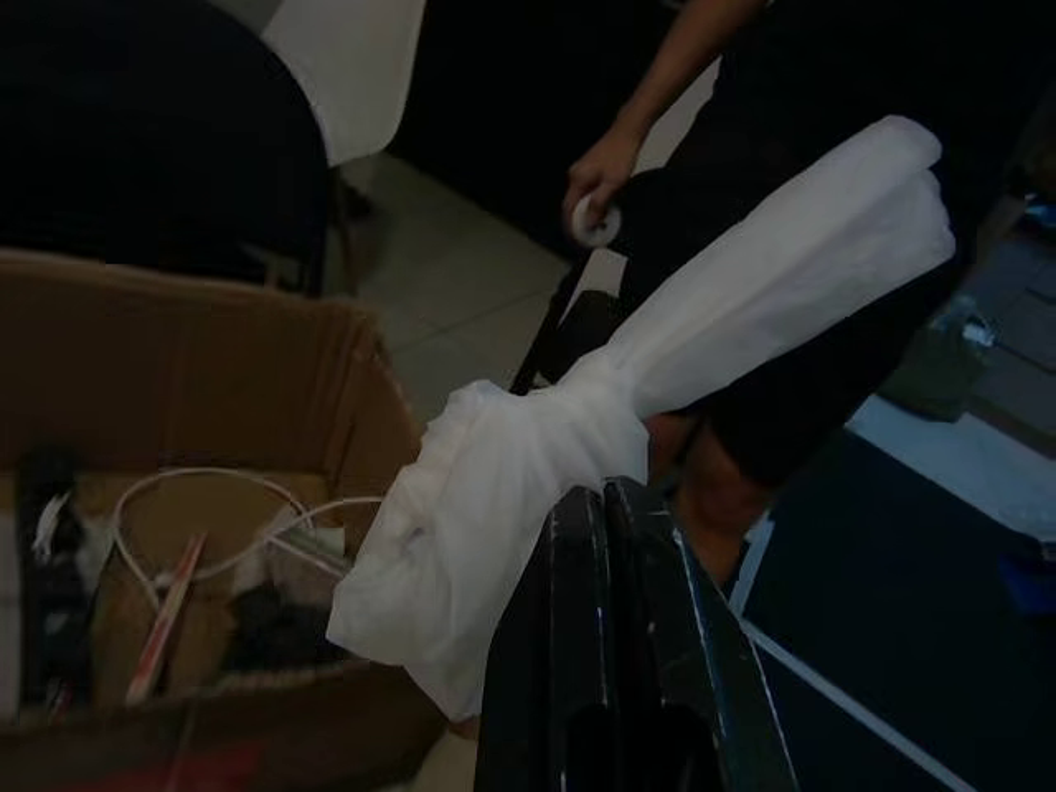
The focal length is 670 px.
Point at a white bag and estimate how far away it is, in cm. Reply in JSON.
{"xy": [852, 230], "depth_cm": 11.5}
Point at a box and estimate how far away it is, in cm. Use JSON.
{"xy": [327, 411], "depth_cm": 49.7}
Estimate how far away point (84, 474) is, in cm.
45.5
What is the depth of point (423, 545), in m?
0.12
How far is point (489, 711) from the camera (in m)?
0.07
